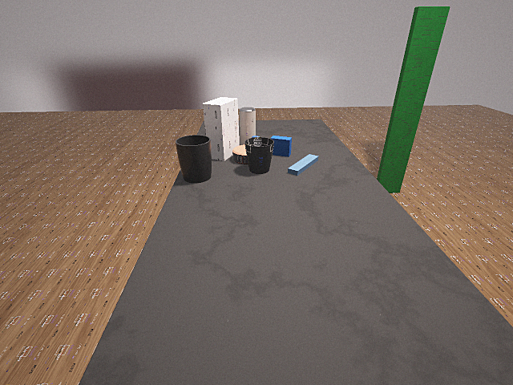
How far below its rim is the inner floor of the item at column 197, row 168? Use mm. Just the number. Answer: 104
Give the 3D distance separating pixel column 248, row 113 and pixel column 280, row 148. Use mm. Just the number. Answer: 152
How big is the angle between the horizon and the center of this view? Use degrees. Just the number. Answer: 29
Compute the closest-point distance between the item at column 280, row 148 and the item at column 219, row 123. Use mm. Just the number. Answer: 111
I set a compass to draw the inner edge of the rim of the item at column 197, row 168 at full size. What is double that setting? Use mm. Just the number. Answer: 83
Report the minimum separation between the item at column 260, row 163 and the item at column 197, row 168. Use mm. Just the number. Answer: 92
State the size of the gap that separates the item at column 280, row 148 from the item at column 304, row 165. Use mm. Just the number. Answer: 57
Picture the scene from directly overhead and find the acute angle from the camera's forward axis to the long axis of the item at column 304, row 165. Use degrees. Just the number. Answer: 36
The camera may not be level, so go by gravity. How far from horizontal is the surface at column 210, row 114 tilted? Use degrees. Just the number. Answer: 90
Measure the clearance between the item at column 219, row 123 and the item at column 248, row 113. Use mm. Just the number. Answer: 12
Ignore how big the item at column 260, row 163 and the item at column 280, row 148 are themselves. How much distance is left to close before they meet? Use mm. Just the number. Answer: 85
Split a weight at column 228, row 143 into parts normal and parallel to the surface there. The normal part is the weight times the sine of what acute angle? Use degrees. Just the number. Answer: 0
